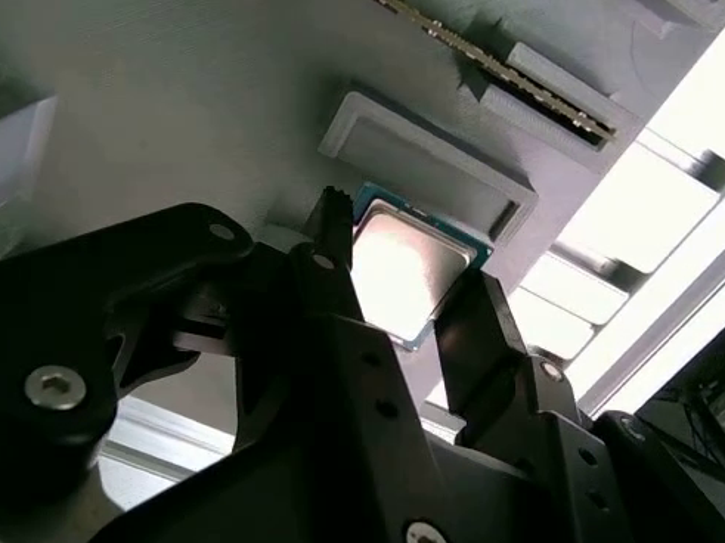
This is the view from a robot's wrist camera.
Q1. distance camera the spot at <706, 21>
(in m) Return JSON.
A1. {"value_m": 0.123}

Q2. distance camera the spot at <276, 489>
(in m) Return JSON.
A2. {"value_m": 0.070}

Q3. distance camera the spot at <490, 25>
(in m) Return JSON.
A3. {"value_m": 0.147}

Q4. distance camera the spot at <392, 14>
(in m) Return JSON.
A4. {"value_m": 0.146}

